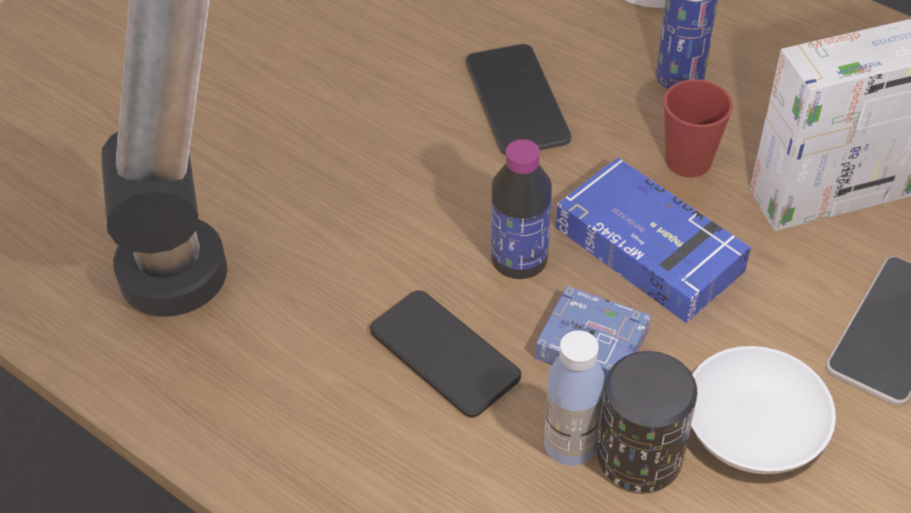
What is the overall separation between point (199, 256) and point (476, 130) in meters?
0.333

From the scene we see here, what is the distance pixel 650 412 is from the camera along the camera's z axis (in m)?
1.048

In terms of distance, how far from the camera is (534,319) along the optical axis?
1247 mm

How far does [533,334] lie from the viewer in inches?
48.67

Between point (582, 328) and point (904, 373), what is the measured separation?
292 millimetres

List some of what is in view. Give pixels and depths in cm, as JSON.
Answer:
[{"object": "bowl", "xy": [761, 410], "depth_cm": 117.4}]

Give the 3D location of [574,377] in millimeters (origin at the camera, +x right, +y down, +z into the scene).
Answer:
(95, 96, 1057)

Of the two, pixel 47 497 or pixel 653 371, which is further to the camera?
pixel 47 497

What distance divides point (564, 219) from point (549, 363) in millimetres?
160

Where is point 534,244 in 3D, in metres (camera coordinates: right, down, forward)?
(0.074, -0.012, 1.243)

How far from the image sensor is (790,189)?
1.267 metres

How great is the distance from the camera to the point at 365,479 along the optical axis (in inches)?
44.89

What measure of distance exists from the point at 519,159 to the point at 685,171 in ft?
0.823

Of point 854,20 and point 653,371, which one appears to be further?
point 854,20

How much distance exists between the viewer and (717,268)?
123.4cm

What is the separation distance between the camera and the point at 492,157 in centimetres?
138.4

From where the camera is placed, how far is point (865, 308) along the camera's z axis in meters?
1.239

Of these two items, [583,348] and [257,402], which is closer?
[583,348]
